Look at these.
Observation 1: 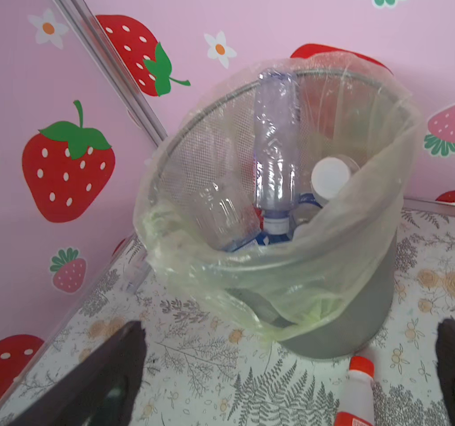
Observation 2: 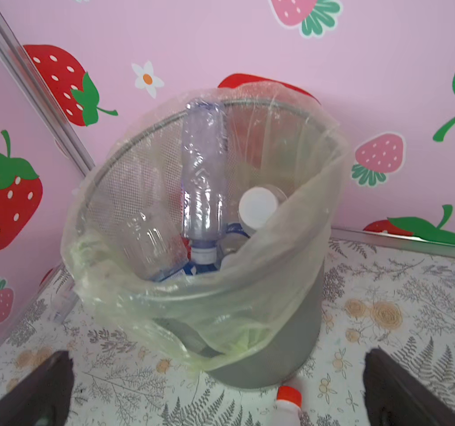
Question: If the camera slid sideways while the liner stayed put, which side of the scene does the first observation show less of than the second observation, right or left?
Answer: right

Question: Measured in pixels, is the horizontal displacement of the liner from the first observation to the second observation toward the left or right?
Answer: left

